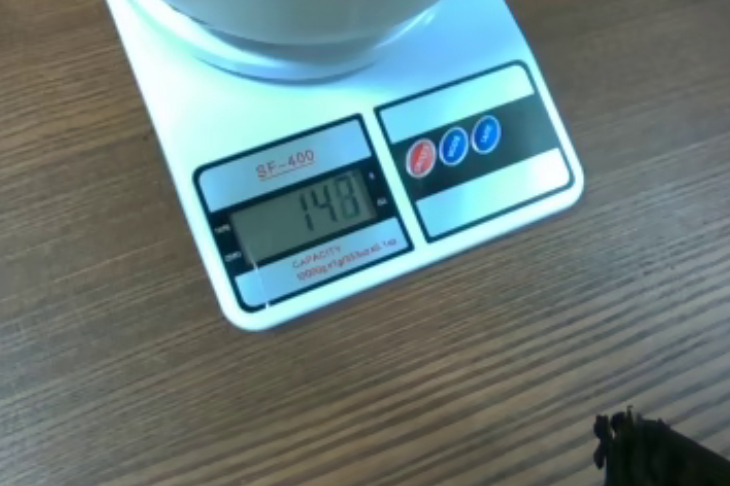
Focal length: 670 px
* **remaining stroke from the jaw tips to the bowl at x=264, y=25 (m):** 0.131
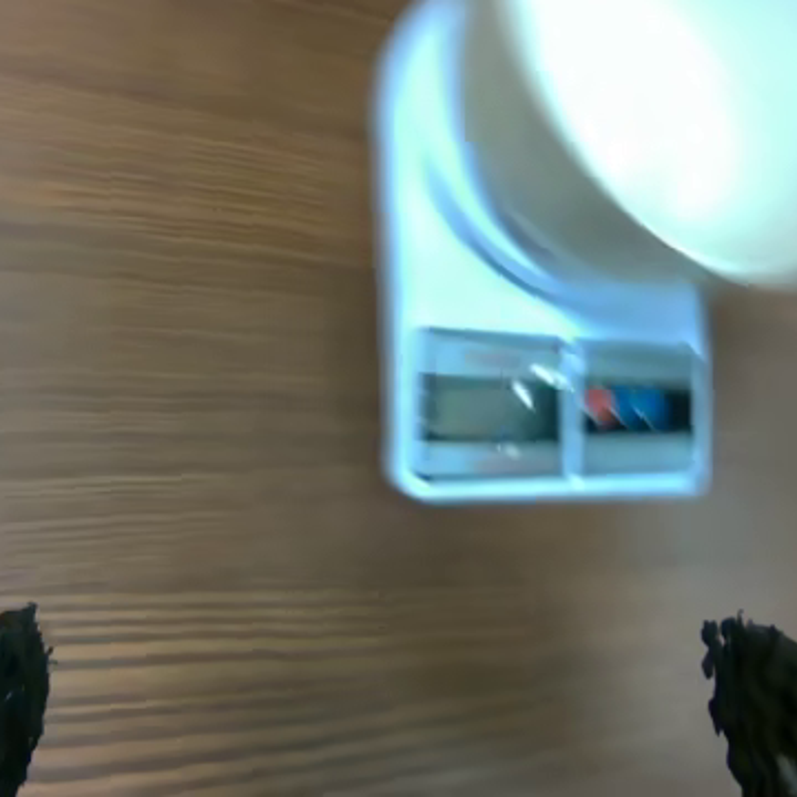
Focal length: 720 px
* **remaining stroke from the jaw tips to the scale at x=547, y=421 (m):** 0.179
